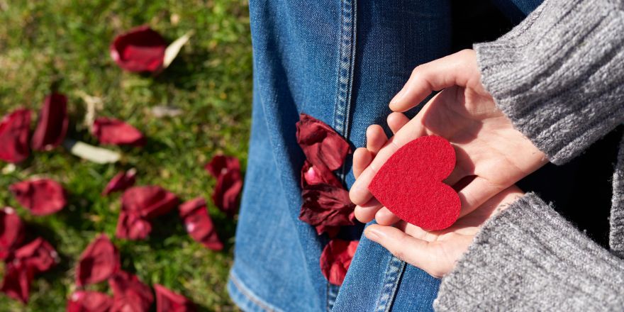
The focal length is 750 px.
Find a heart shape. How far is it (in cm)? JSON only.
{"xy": [419, 184], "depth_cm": 56.9}
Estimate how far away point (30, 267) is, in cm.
81.3
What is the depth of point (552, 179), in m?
0.595
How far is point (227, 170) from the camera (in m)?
0.795
